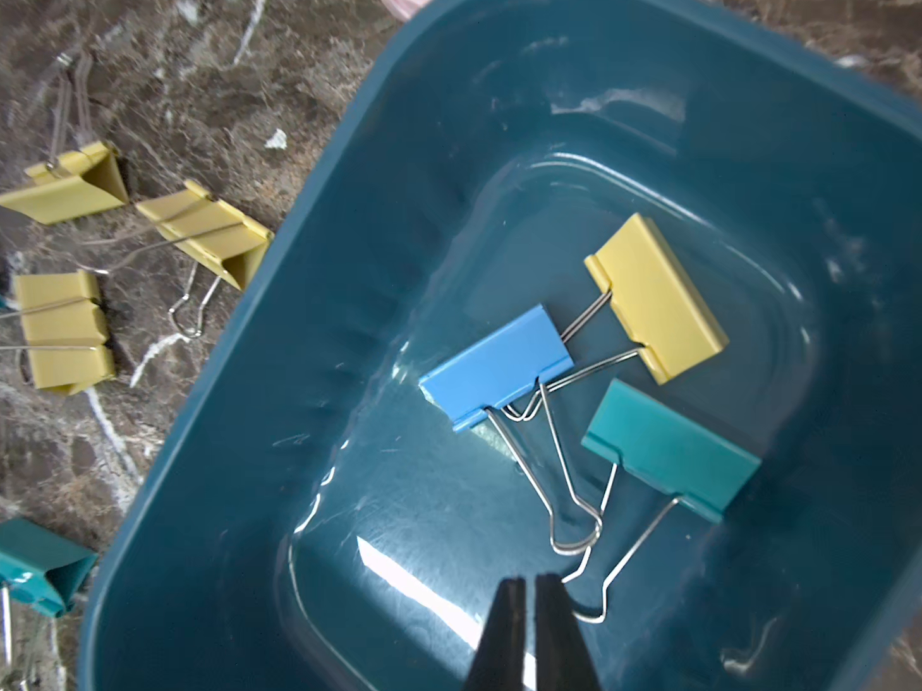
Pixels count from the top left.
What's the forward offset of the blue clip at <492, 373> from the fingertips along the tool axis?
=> Approximately 7.3 centimeters
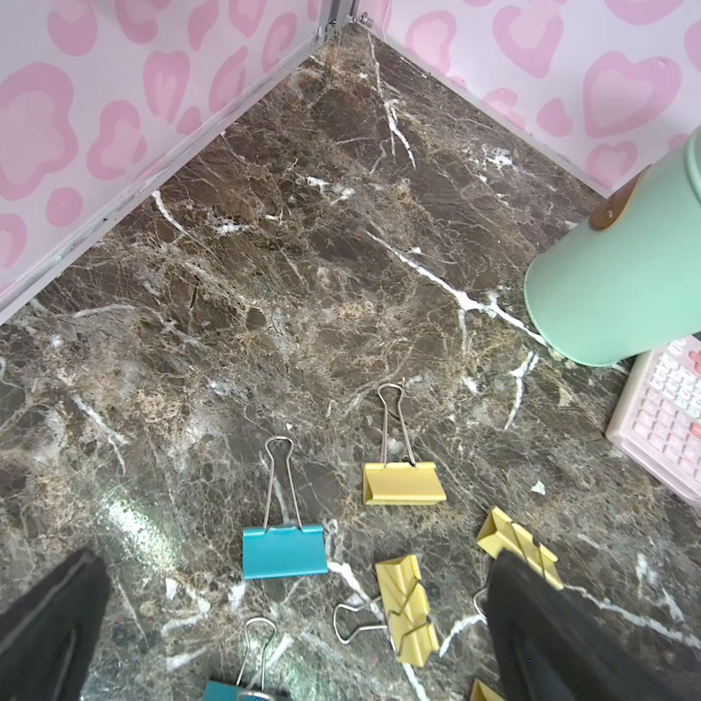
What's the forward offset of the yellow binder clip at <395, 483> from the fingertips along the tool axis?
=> Approximately 13.6 centimeters
